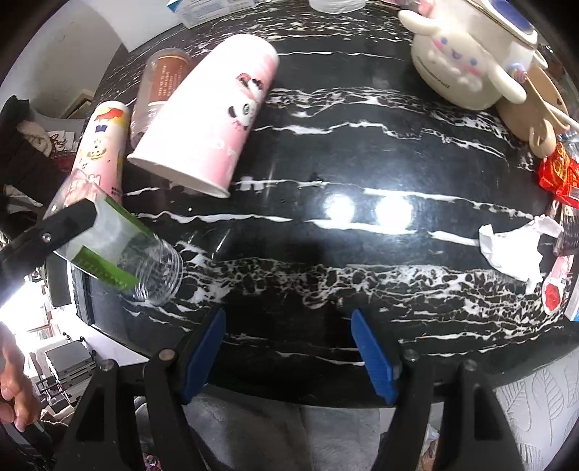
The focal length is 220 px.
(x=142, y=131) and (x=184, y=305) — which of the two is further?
(x=184, y=305)

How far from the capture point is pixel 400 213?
162 millimetres

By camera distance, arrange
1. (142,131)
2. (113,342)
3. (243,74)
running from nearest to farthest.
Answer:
(243,74), (142,131), (113,342)

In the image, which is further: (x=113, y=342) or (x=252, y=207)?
(x=113, y=342)

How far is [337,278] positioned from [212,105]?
0.16 meters

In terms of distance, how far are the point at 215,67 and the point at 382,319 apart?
0.795ft

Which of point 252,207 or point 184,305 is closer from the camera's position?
point 252,207

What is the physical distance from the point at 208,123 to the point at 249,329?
17.4 cm

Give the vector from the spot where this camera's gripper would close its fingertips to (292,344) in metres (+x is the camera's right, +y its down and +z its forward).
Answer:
(0.003, 0.049, 0.059)

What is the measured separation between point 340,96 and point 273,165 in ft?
0.30

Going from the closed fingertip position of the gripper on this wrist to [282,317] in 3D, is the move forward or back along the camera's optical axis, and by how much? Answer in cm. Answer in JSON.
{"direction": "forward", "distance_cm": 6.0}

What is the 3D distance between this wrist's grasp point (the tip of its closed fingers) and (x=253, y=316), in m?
0.08

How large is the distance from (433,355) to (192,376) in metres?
0.20

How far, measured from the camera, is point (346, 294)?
0.576 ft

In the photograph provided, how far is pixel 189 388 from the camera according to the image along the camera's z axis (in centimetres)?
6.5

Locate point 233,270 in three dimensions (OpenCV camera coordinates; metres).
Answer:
(-0.049, 0.018, 0.196)

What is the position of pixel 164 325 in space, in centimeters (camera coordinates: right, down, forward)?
(-14.4, 8.8, 22.1)

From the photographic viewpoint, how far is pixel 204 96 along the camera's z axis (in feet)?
0.38

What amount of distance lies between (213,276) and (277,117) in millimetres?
161

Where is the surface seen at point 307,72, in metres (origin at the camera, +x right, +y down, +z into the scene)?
(0.020, -0.178, 0.169)

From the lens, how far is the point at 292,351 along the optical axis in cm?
18.9

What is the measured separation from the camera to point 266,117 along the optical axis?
181mm

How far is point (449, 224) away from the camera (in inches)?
5.99

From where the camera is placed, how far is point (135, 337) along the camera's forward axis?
23.8 centimetres

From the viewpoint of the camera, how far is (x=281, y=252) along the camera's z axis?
0.608 ft

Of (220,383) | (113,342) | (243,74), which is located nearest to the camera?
(243,74)

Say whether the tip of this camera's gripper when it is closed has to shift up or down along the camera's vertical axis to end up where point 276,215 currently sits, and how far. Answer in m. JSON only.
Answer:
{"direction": "up", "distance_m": 0.066}
